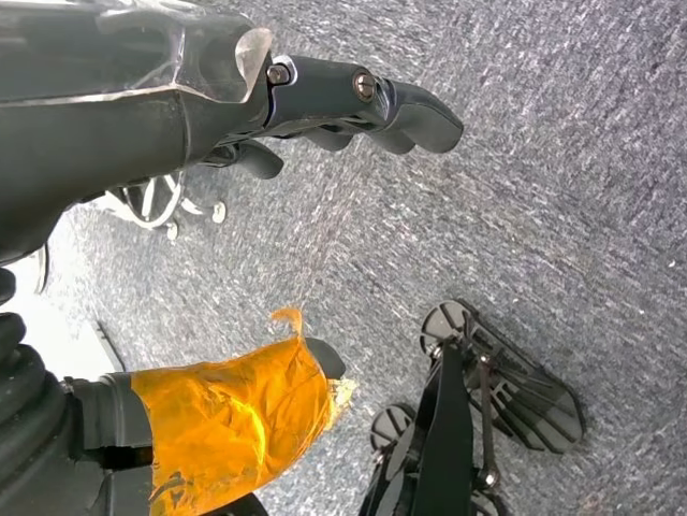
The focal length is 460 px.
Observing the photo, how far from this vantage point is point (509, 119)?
1.685ft

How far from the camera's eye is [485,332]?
1.665ft

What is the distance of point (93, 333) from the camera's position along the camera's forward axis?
1.298 metres

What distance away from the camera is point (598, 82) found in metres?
0.456

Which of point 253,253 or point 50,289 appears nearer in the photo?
point 253,253

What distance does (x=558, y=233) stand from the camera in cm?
48.4

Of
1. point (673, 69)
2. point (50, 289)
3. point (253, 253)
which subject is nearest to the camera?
point (673, 69)

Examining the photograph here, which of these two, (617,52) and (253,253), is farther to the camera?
(253,253)

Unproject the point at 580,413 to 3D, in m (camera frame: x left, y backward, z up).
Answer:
(-0.240, -0.470, -0.157)

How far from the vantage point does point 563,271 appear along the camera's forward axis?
0.482m

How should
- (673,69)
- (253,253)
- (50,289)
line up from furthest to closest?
(50,289), (253,253), (673,69)

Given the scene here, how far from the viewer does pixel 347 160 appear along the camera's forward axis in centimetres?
66.7

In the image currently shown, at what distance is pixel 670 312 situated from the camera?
0.424m

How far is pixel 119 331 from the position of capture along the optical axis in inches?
46.78

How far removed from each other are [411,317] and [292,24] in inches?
19.31

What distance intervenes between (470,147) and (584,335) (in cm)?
24.0

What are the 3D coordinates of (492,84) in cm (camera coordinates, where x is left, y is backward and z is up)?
(-16.7, -52.4, 19.5)

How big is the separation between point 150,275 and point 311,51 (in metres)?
0.646

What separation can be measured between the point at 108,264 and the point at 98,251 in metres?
0.069

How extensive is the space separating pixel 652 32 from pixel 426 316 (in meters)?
0.365

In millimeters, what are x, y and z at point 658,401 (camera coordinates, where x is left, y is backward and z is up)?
(-293, -432, -133)

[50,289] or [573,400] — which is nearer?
[573,400]

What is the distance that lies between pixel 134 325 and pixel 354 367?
0.701 metres
